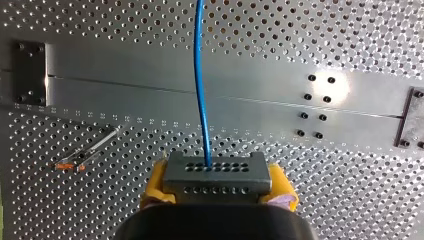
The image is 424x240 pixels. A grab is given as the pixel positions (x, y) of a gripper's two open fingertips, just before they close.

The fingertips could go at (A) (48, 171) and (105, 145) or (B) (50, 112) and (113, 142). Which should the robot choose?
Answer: A

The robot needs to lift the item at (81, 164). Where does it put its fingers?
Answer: [[46, 145], [107, 173]]

